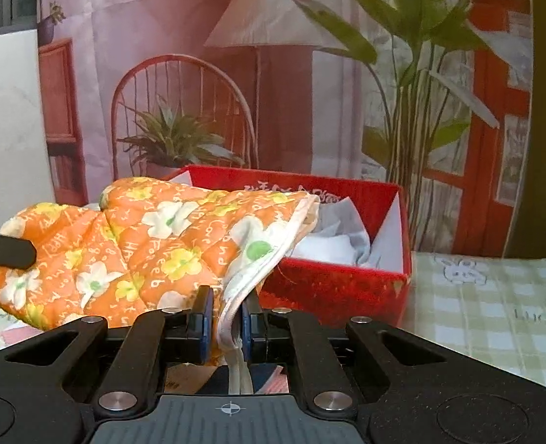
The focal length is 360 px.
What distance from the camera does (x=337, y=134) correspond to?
63.5 cm

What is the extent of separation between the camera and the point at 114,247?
183 mm

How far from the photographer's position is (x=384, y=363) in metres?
0.070

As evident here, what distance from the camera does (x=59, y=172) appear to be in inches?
39.64

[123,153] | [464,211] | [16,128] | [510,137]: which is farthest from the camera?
[16,128]

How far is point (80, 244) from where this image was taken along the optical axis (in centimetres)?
18.2

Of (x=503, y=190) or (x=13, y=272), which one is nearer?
(x=13, y=272)

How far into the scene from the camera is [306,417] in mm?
54

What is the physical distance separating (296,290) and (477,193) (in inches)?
17.59

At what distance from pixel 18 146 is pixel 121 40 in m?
0.604

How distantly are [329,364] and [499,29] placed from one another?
0.617m

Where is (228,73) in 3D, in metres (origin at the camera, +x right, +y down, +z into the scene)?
(-0.083, -0.289, 0.672)

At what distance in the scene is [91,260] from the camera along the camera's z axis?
175mm

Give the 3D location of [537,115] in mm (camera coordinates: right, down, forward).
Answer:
(445, -166, 469)

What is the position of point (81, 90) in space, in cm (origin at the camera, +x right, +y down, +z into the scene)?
(-51.4, -35.8, 85.2)

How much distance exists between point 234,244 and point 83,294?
82 mm

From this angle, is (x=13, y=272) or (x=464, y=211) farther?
(x=464, y=211)

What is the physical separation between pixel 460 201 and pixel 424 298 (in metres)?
0.228

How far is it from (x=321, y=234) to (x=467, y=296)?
0.220m

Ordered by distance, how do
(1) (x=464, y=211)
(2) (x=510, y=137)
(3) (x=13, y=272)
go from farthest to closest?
1. (1) (x=464, y=211)
2. (2) (x=510, y=137)
3. (3) (x=13, y=272)

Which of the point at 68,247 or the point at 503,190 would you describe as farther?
the point at 503,190

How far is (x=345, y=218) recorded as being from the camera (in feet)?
1.551

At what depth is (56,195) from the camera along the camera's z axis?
105.4 cm
